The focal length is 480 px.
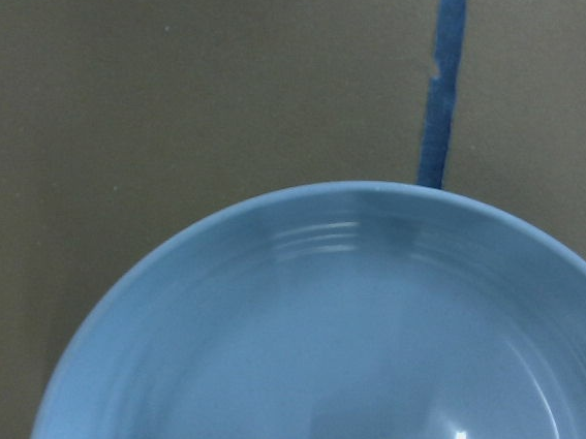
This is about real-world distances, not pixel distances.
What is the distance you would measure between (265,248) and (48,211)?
3.12 inches

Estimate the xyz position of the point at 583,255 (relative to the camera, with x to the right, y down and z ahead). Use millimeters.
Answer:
(97, 12, 158)

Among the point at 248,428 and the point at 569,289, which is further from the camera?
the point at 248,428

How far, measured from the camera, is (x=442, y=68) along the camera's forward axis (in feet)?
0.525

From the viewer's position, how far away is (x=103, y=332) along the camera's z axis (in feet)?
0.468

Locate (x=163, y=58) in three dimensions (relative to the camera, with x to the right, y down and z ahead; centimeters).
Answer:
(-4.4, -5.6, 16.5)

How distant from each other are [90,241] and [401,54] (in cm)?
12.4

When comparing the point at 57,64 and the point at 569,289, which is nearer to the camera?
the point at 569,289

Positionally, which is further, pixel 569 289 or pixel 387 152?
pixel 387 152

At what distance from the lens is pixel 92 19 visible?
16.6 centimetres

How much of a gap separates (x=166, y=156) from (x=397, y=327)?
0.318 feet

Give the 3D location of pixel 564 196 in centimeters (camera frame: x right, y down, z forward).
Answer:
(9.1, -0.8, 15.8)

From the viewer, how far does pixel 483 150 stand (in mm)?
159

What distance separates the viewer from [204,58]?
164 millimetres

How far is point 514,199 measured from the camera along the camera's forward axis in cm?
15.9

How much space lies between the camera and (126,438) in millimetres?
156

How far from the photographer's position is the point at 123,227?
16.5 centimetres

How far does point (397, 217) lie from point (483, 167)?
40 mm

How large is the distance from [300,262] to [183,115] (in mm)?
65

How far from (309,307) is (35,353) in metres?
0.097

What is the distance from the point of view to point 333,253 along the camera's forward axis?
0.152 metres
